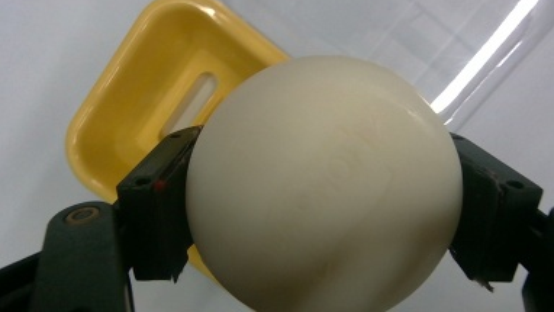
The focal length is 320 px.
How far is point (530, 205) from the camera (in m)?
0.067
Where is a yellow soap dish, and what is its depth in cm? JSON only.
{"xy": [155, 87], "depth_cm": 14.4}
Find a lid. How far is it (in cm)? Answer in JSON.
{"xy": [424, 29], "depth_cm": 14.8}
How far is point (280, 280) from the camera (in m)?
0.073
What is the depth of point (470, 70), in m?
0.151
